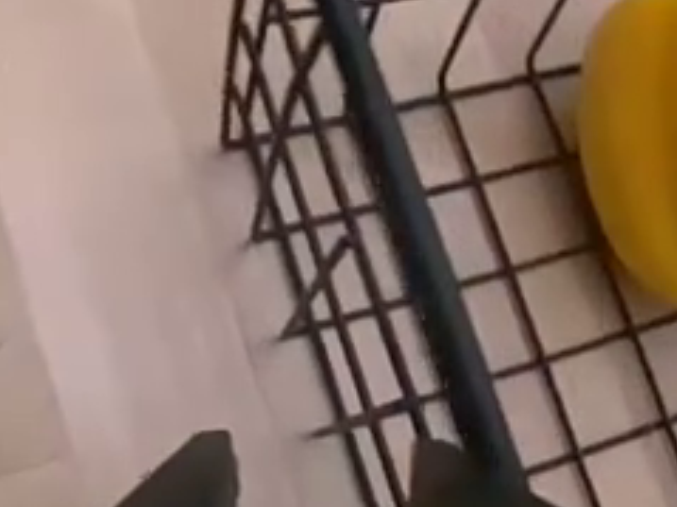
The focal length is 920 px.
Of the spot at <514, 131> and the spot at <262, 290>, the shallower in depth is the spot at <262, 290>.
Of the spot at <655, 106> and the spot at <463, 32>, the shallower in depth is the spot at <655, 106>.
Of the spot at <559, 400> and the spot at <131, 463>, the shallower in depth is the spot at <131, 463>.
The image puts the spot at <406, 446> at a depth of 23 cm.
